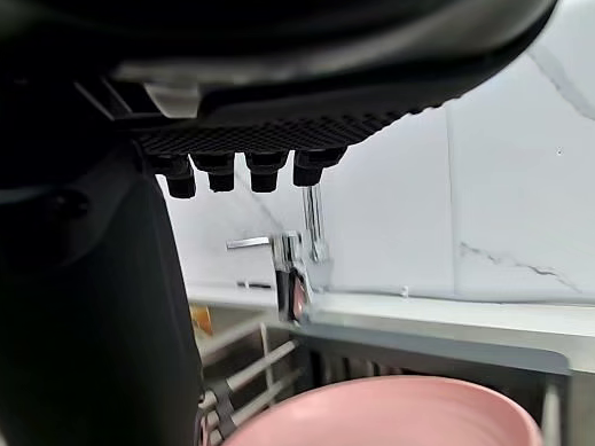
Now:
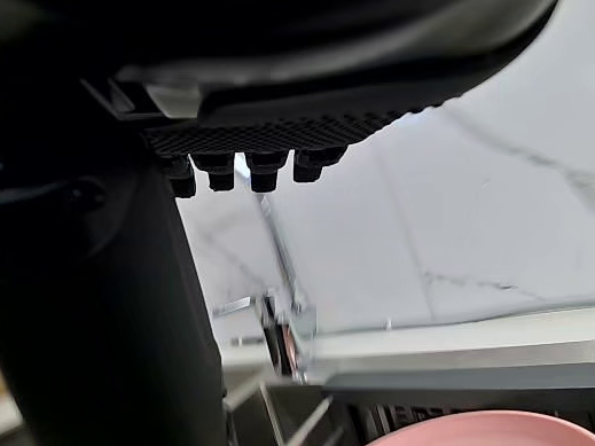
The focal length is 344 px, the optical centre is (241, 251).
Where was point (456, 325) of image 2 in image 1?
[479, 303]
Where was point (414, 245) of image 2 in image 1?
[455, 213]
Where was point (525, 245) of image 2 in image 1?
[579, 231]
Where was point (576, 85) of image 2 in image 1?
out of view
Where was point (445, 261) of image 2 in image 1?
[484, 235]
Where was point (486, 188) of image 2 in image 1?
[553, 161]
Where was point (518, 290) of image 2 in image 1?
[557, 278]
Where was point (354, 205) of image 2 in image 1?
[399, 160]
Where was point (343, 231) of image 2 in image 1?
[380, 186]
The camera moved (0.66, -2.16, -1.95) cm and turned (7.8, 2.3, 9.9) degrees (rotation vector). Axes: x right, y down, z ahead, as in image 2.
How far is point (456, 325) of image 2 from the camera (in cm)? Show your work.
In image 1: (479, 303)
Lens distortion: small
With the camera's turn undone = (479, 303) rotated by (-7.8, -2.3, -9.9) degrees = (473, 309)
Shift in x = 473 - 456 = 17 px
Pixels from centre = 473 - 241 = 232 px
Depth = (focal length * move right - pixels from centre * move ahead) / shift = (344 * 0.66 - 232 * (-1.95)) / 17 = (227.04 - (-452.4)) / 17 = 679.44 / 17 = 40.0 cm
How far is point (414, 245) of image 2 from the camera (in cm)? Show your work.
In image 1: (455, 213)
Lens distortion: small
With the camera's turn undone = (455, 213) rotated by (-7.8, -2.3, -9.9) degrees = (429, 226)
Shift in y = 226 - 245 = -19 px
Pixels from centre = 226 - 251 = -25 px
Depth = (focal length * move down - pixels from centre * move ahead) / shift = (344 * (-2.16) - (-25) * (-1.95)) / (-19) = (-743.04 - 48.75) / (-19) = -791.79 / (-19) = 41.7 cm
